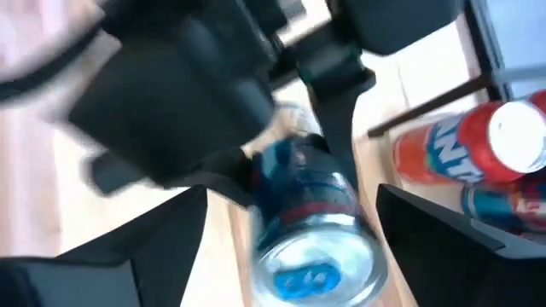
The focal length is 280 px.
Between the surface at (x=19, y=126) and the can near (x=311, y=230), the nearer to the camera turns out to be the can near (x=311, y=230).
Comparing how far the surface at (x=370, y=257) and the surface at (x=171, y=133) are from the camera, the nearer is the surface at (x=171, y=133).
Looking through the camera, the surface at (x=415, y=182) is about 30cm away.
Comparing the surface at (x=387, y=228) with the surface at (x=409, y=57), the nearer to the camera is the surface at (x=387, y=228).
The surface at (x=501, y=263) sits 6cm from the camera.
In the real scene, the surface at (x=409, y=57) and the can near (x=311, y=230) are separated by 39cm, point to point.
